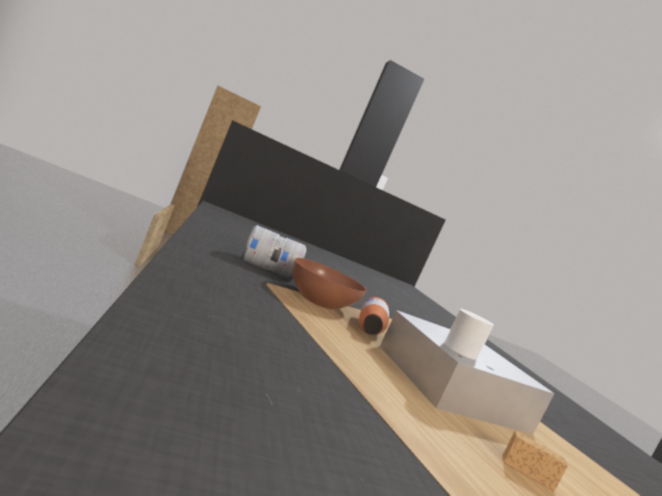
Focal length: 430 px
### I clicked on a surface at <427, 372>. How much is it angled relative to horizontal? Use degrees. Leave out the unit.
90

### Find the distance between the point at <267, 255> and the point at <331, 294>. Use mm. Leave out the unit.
167

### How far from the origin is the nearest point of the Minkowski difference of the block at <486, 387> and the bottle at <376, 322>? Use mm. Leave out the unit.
8

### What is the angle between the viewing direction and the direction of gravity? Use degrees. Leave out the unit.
84

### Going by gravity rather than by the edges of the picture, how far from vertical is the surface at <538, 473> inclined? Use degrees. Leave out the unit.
0

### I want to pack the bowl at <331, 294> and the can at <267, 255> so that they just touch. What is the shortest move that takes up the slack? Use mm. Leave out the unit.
6

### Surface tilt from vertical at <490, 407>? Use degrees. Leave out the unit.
0

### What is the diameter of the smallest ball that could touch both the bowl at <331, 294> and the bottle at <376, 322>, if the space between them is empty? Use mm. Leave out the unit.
10

